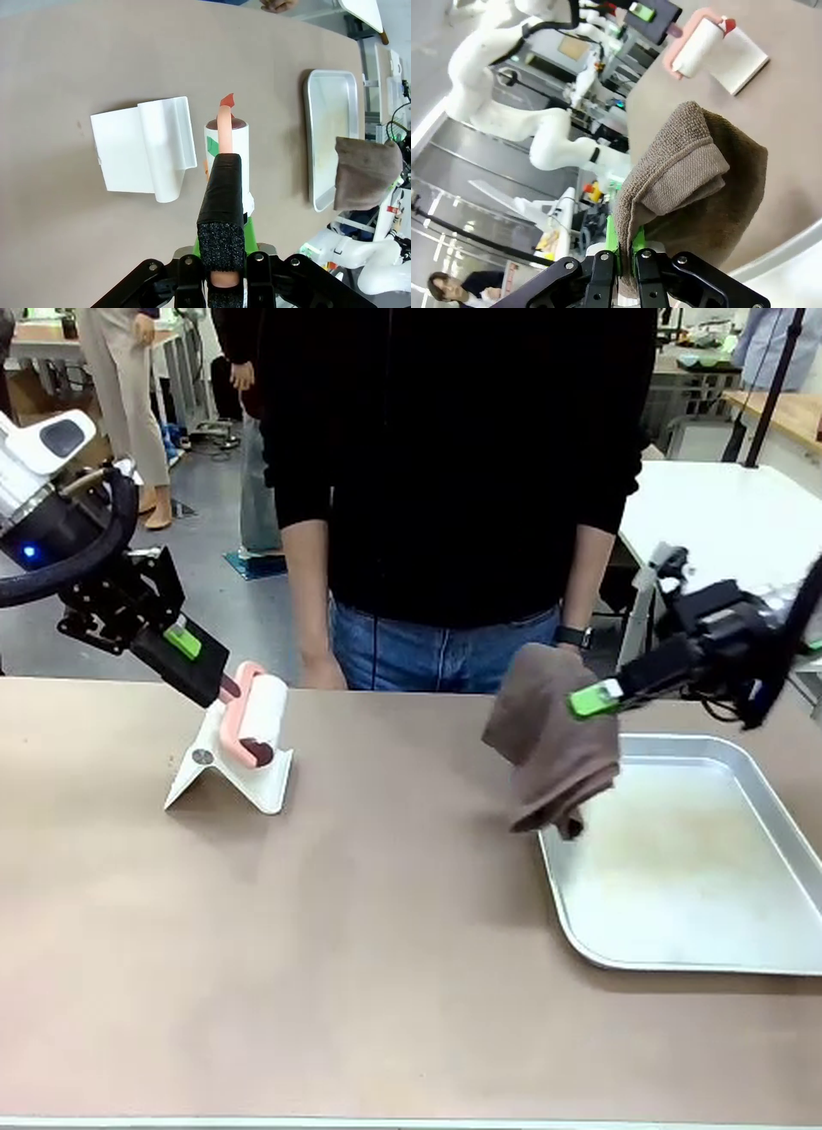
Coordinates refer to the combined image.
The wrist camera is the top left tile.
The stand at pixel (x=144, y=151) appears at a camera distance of 0.25 metres.
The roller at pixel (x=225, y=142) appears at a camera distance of 0.17 metres.
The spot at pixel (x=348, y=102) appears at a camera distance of 0.62 metres.
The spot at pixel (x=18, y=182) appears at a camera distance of 0.23 metres.
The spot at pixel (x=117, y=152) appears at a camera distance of 0.27 metres.
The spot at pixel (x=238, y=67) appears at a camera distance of 0.38 metres.
